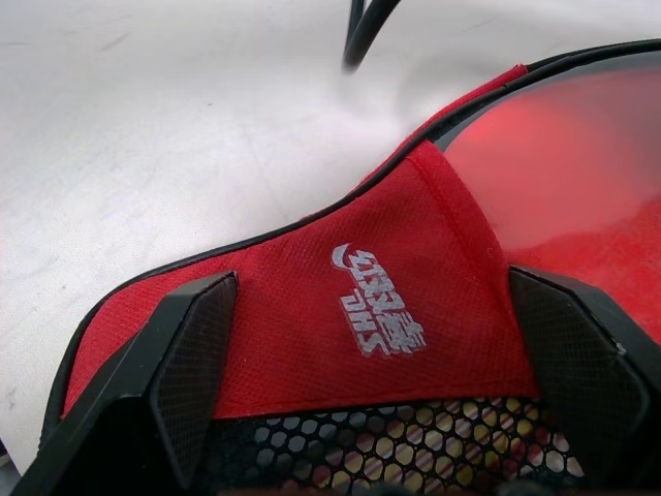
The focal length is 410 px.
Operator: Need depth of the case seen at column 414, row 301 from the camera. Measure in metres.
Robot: 0.10 m
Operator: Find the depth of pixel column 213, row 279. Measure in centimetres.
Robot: 9 cm
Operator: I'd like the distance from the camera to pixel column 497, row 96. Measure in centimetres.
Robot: 13 cm
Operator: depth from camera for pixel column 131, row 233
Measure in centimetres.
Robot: 14 cm
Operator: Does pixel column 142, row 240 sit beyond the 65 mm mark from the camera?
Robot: Yes
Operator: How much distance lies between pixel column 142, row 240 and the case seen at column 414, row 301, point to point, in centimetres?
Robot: 9 cm
